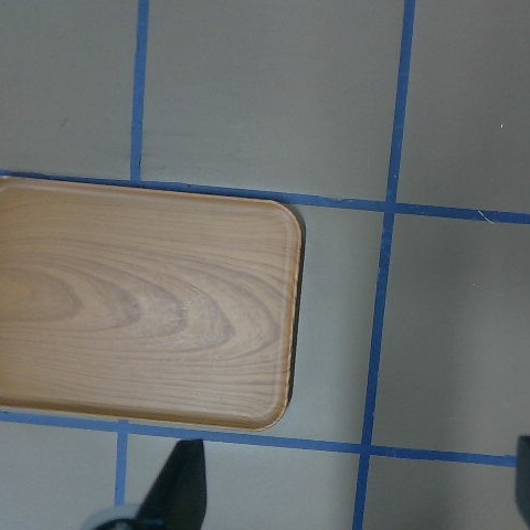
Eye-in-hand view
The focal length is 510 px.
### Tell me whether the tray at (x=129, y=303) is left or right of the end effector. Tell me briefly.
The answer is left.

### From the fingertips, how far forward (along the gripper axis) is the tray at (x=129, y=303)? Tell me briefly.
33.6 cm or so.

